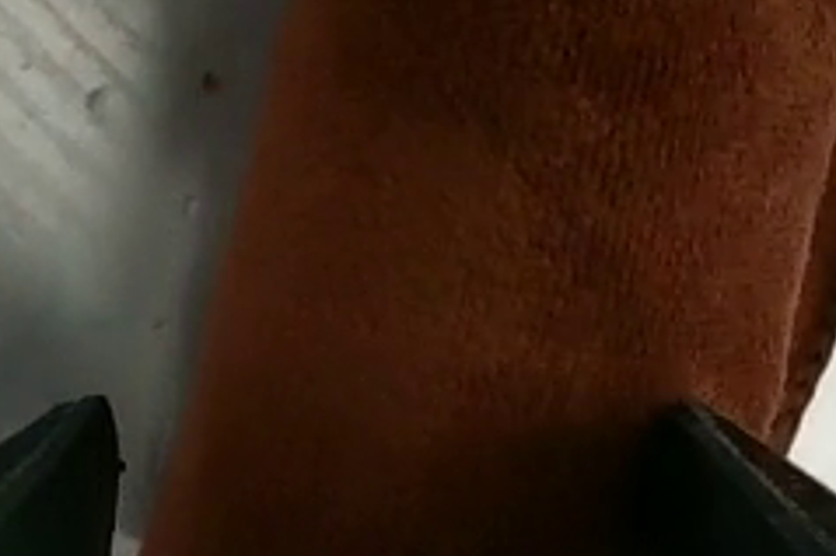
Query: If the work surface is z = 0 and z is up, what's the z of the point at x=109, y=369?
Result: 0.0 inches
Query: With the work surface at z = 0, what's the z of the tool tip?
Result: 1.7 inches
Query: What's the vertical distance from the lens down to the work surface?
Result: 6.8 inches
